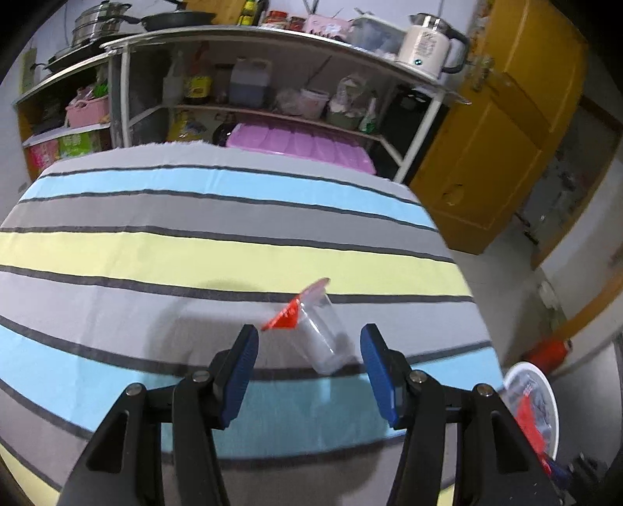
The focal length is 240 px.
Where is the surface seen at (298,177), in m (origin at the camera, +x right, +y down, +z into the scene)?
(-0.011, -0.099, 0.251)

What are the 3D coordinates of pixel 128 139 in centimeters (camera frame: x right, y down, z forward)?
(-62.1, -44.4, 56.5)

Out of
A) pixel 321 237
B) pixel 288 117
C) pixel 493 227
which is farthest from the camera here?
pixel 493 227

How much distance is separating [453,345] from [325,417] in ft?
0.399

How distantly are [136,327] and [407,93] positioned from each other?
1.195 meters

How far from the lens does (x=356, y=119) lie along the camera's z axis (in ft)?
2.750

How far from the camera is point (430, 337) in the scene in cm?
16.3

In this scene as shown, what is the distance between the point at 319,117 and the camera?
849 millimetres

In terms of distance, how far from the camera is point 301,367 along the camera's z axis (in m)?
0.129

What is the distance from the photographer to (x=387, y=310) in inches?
6.69

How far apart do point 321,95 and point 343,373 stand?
0.993 metres

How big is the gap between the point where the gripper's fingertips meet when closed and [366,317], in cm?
5.1

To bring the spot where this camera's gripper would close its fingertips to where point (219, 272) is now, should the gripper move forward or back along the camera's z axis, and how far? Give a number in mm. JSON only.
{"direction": "forward", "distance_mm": 24}

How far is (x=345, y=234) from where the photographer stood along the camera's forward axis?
0.211m

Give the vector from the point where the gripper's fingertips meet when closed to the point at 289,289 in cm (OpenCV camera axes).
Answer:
(-1.3, -2.0, 3.1)

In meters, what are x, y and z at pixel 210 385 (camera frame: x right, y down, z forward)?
(-0.034, 0.041, 0.071)

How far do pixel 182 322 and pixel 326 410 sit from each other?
3.81 inches

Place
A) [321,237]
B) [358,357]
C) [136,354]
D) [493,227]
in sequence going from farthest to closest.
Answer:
[493,227]
[321,237]
[358,357]
[136,354]

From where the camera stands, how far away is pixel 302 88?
2.567 ft

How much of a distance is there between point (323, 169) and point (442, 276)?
183 millimetres

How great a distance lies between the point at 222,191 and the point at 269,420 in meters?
0.191

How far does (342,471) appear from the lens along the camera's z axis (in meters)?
0.093

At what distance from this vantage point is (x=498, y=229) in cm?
110.1

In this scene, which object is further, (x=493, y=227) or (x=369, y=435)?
(x=493, y=227)

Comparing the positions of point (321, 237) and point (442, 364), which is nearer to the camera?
point (442, 364)

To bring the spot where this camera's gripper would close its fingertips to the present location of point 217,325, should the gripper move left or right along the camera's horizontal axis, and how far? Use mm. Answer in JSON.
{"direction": "left", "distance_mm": 53}

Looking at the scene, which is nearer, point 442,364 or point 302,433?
point 302,433
